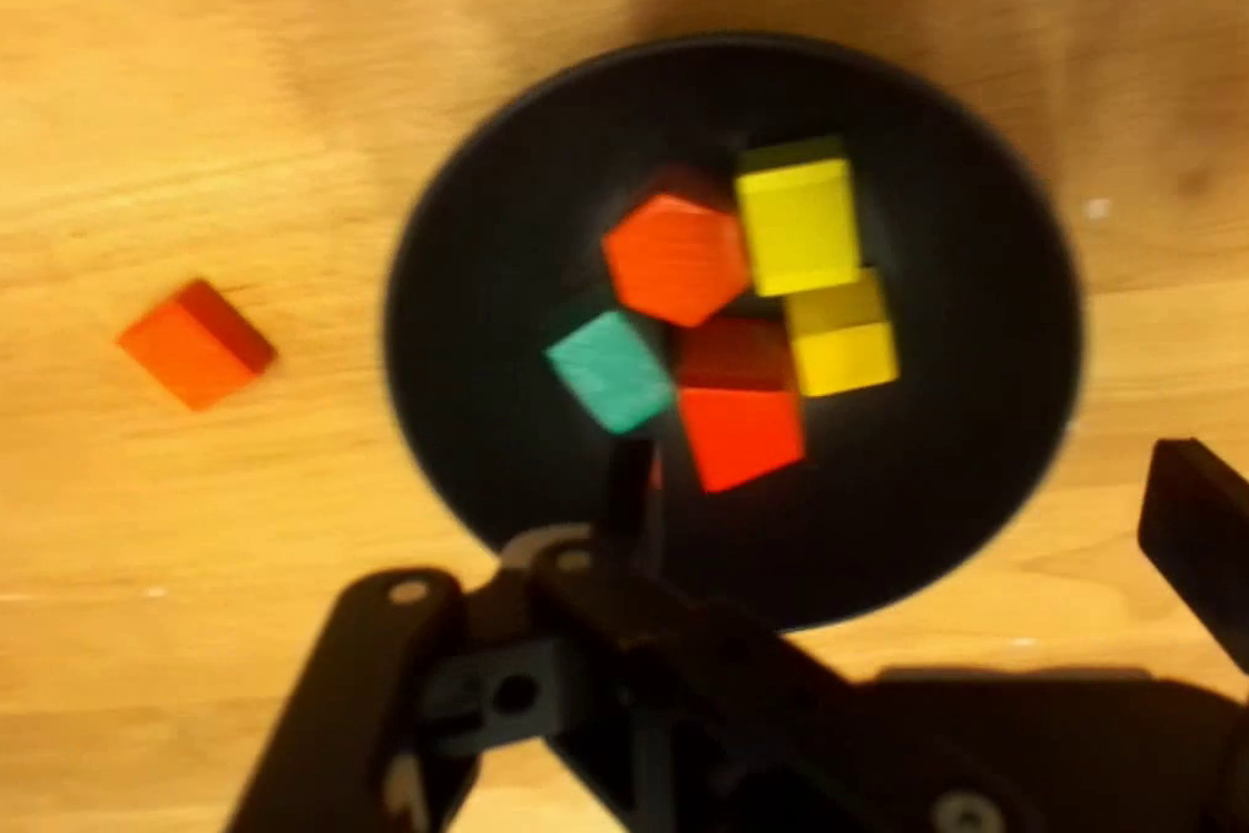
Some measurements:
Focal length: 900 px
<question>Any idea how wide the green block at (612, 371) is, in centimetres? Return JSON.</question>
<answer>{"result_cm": 2.7}</answer>
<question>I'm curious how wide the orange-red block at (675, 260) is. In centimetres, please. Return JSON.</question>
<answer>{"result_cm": 4.0}</answer>
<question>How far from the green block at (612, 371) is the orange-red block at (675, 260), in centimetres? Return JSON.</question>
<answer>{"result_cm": 3.8}</answer>
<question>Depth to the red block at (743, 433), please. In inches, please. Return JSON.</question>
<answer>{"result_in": 10.0}</answer>
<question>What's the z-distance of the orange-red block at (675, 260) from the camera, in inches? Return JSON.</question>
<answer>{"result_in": 9.6}</answer>
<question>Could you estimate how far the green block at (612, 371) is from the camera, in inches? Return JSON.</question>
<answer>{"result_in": 10.1}</answer>
